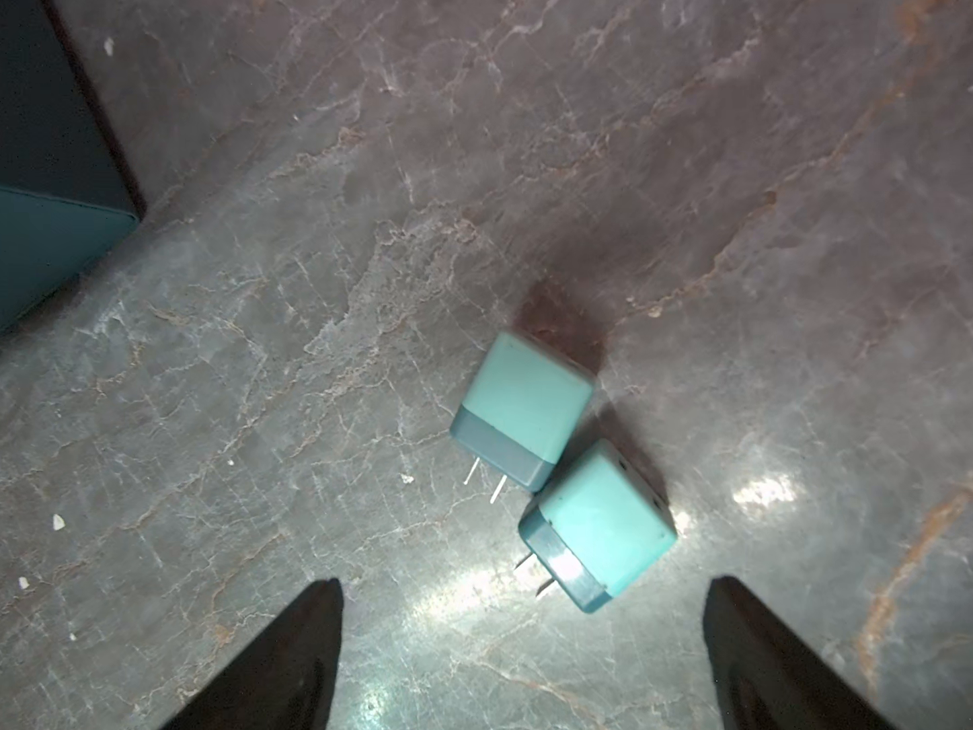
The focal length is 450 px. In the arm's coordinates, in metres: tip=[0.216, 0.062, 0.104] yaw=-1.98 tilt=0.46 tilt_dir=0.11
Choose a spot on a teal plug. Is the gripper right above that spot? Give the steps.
Teal plug: at (598, 530)
Spot straight below the gripper: (566, 486)
Gap right in the image ≈ 0.012 m
Gap up in the image ≈ -0.013 m
Image right, in the arm's axes = (cos(yaw), sin(yaw)) = (cos(-1.98), sin(-1.98)) = (-0.398, -0.917)
Image up, in the arm's axes = (-sin(yaw), cos(yaw)) = (0.917, -0.398)
Move = gap right × image right + gap up × image up = 0.012 × (-0.398, -0.917) + (-0.013) × (0.917, -0.398) = (-0.017, -0.006) m
Target = tip + move = (0.216, 0.062) + (-0.017, -0.006) = (0.199, 0.056) m
Length of the move = √((-0.017)² + (-0.006)²) = 0.018 m
Lined up (within 0.02 m)? 0.018 < 0.02, so yes
